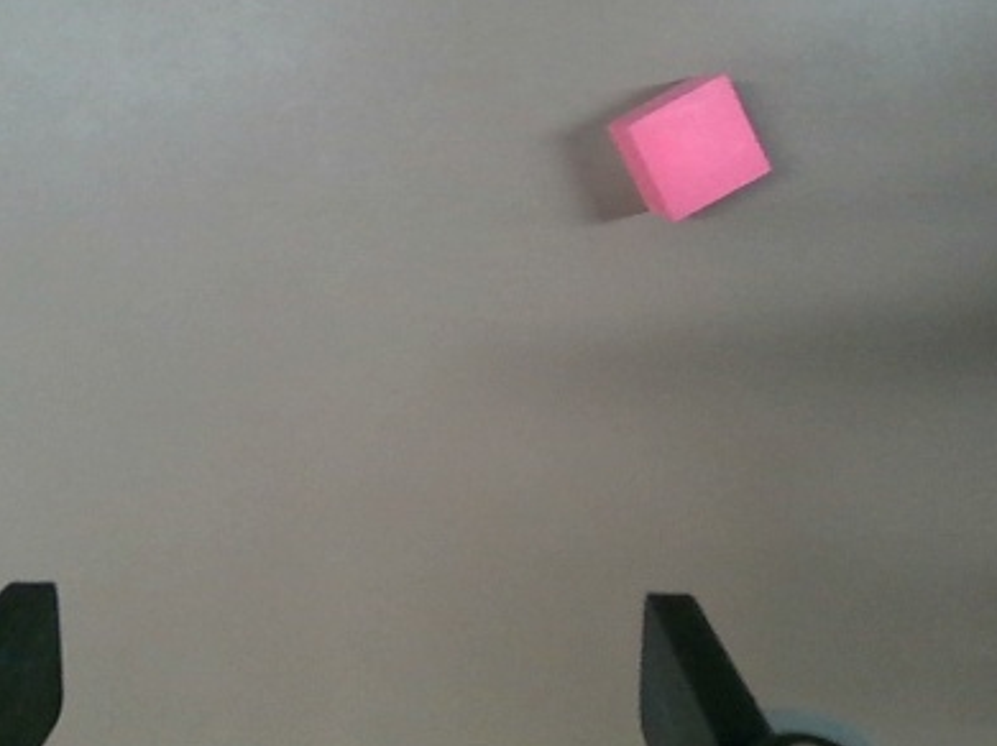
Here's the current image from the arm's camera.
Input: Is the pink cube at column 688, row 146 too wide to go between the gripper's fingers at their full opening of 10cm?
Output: No.
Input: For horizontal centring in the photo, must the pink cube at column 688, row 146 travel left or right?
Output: Left.
